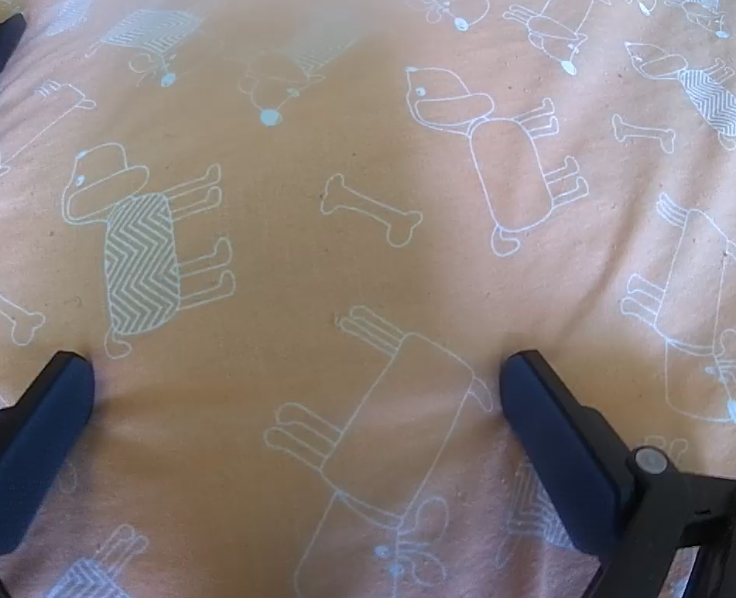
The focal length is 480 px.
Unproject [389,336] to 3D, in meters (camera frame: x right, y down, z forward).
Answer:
(0.004, 0.008, 0.094)

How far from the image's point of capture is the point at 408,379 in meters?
0.092

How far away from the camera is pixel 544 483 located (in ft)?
0.261

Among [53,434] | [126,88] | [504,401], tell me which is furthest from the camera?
[126,88]

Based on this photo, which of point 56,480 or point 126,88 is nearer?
point 56,480

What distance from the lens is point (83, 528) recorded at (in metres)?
0.071

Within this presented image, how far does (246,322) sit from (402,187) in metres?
0.047

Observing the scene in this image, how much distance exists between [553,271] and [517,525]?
0.181 feet

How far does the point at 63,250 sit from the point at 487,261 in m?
0.098

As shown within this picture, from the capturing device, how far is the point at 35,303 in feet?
0.294

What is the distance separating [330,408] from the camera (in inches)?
3.46

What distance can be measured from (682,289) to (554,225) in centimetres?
4.0

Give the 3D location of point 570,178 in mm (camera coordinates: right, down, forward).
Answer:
(54, -29, 114)

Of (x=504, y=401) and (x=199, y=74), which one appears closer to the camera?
(x=504, y=401)

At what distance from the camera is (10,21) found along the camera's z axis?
140mm

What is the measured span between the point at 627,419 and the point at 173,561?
9.4 cm

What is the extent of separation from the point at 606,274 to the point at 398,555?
0.076 m

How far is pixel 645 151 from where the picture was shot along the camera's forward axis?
0.121 m

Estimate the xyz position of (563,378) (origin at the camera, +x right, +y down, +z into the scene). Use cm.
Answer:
(4.1, 1.8, 9.4)

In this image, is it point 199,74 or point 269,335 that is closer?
point 269,335

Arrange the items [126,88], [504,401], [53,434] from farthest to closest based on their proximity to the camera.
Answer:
[126,88] > [504,401] > [53,434]

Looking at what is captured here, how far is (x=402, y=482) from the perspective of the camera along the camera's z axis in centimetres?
8.4

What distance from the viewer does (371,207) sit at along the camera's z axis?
4.16 inches
